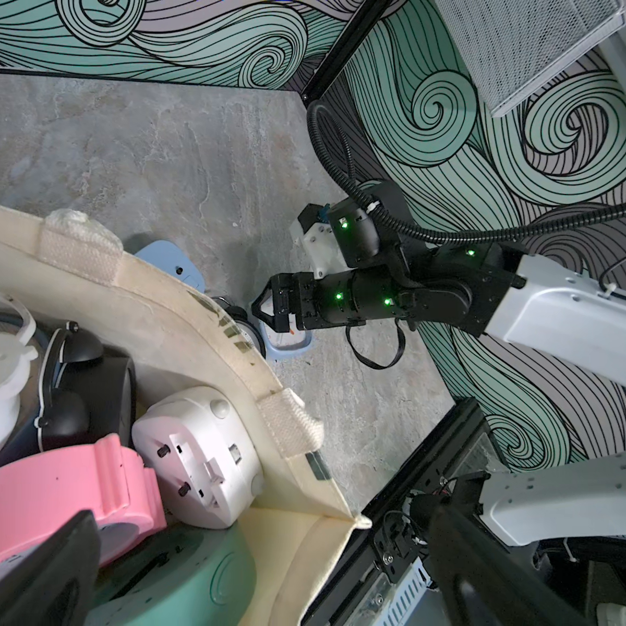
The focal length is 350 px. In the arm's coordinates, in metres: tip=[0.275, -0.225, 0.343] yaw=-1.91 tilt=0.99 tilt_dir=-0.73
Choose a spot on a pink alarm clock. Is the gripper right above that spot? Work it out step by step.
Pink alarm clock: pixel (5, 514)
Where the gripper would land: (145, 499)
Offset right in the image ≈ -0.069 m
Offset up in the image ≈ -0.004 m
Image right, in the arm's axes = (cos(yaw), sin(yaw)) = (cos(-1.91), sin(-1.91)) = (-0.333, -0.943)
Image up, in the arm's axes = (-sin(yaw), cos(yaw)) = (0.943, -0.333)
Move = offset right · image right + offset up · image up = -0.069 · (-0.333, -0.943) + (-0.004) · (0.943, -0.333) = (0.019, 0.066) m
Target = tip + move = (0.275, -0.225) + (0.019, 0.066) = (0.294, -0.159) m
Distance to move = √(0.019² + 0.066²) = 0.069 m
Lined up (within 0.02 m)? 0.069 ≥ 0.02, so no
